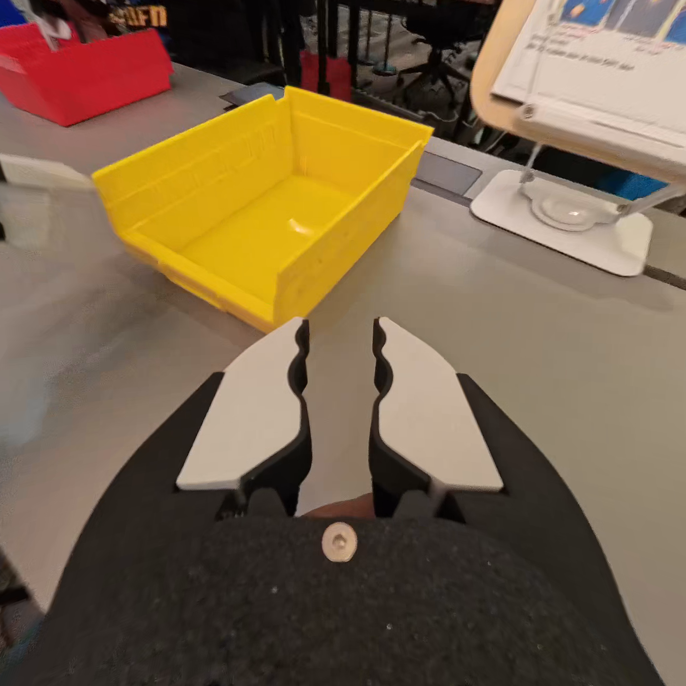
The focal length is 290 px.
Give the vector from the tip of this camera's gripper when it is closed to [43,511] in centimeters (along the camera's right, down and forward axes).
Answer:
(-21.2, 12.9, 6.1)

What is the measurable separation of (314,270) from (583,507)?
0.281 m

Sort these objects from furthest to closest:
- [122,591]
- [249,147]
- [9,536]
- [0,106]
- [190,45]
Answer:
[190,45] > [0,106] > [249,147] > [9,536] > [122,591]

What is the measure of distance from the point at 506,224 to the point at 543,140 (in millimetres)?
108

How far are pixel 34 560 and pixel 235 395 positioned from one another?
23.9 centimetres

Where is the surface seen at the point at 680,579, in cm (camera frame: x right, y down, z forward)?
(23.0, 16.1, 19.6)

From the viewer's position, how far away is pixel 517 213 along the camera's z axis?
16.34 inches

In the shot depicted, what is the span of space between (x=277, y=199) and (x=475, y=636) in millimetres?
463

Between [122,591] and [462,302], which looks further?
[462,302]

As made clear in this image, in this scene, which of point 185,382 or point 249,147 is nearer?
point 185,382

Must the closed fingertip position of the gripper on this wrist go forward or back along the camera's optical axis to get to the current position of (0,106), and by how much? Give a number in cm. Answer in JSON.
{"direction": "forward", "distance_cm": 46.0}

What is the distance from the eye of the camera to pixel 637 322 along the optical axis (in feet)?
1.043

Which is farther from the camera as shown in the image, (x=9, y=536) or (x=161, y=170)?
(x=161, y=170)

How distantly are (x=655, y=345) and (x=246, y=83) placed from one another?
117.1cm

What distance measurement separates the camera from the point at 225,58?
3.047 feet

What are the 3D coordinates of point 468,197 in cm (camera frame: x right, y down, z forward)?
(19.2, -22.2, 44.0)

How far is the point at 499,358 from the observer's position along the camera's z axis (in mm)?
287

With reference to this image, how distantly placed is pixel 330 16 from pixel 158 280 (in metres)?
2.995

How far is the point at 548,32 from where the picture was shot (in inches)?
10.78

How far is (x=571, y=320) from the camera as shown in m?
0.317

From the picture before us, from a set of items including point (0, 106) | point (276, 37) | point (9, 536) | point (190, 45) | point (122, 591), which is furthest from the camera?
point (276, 37)

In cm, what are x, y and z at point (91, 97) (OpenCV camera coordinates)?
(-49.9, -48.8, 57.1)

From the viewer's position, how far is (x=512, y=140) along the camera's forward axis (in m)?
1.654

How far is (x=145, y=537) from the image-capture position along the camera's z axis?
0.174ft

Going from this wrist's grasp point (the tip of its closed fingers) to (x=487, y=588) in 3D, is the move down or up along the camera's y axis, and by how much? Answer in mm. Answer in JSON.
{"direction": "down", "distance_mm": 48}

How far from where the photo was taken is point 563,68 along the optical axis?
0.904ft

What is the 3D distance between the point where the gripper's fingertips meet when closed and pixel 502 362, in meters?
0.215
